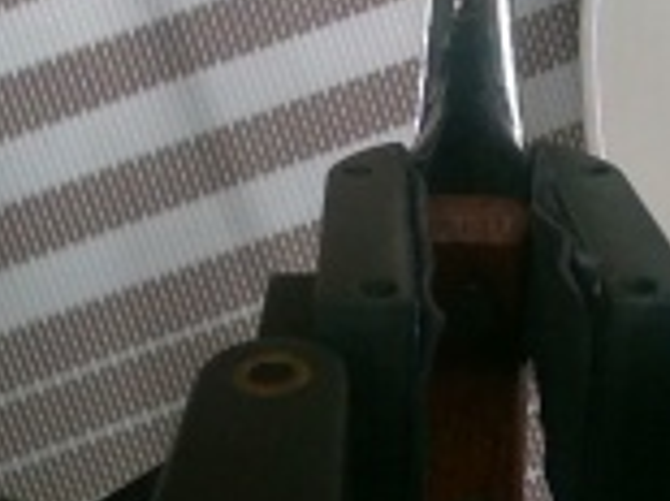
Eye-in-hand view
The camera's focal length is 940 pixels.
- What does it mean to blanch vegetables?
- Boil briefly, then cool in iced water
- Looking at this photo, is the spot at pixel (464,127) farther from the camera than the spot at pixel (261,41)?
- No
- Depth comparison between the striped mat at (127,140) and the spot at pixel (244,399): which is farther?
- The striped mat at (127,140)
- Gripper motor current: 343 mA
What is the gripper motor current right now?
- 343 mA
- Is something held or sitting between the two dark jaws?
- Yes, it is.
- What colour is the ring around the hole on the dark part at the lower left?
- The ring is a brassy yellow-brown.
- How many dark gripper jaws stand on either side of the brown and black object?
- There are two jaws.
